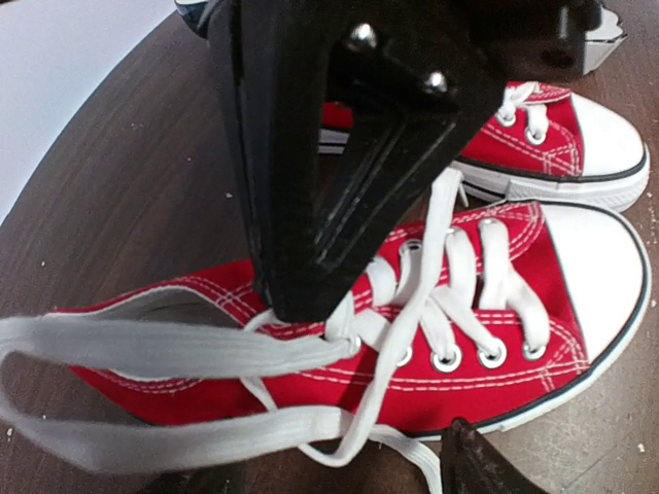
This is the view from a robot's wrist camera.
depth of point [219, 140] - 9 inches
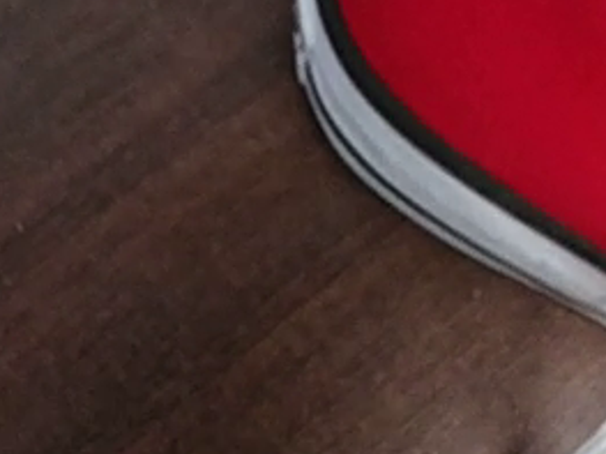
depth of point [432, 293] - 5 inches
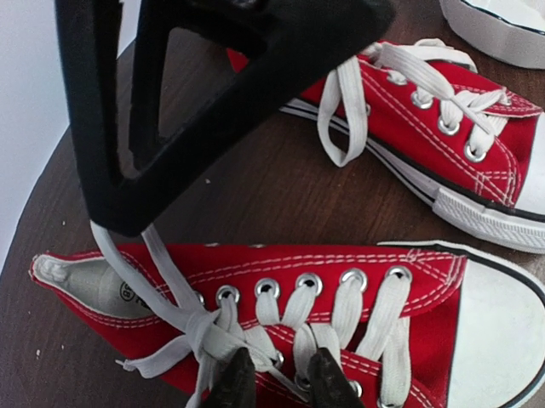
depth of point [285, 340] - 4 inches
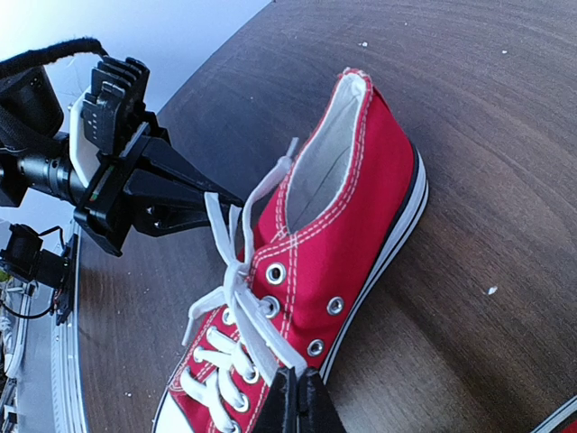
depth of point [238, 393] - 5 inches
